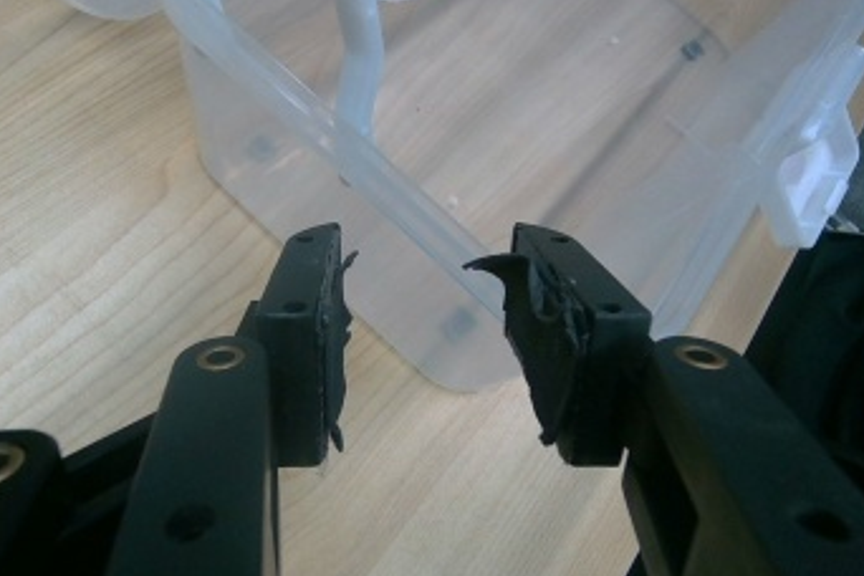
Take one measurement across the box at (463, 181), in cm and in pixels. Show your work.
Real size: about 26.4 cm
Endpoints: (221, 181), (845, 181)
Size in pixels = 845 - 221 = 624 px
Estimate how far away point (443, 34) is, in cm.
29.8
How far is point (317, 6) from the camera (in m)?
0.285
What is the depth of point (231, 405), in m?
0.066
